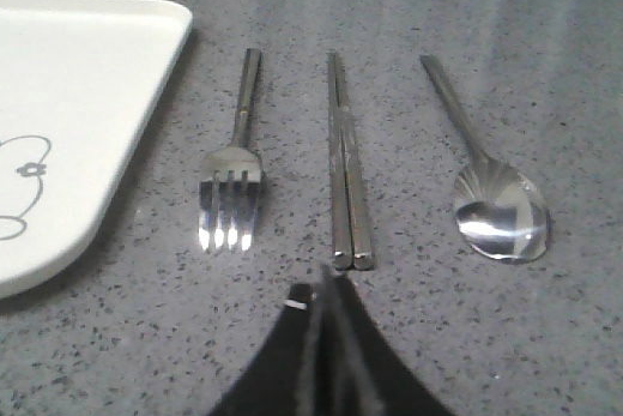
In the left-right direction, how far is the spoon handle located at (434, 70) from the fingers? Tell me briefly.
About 0.066 meters right.

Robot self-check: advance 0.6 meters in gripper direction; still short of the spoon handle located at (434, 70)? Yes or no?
no

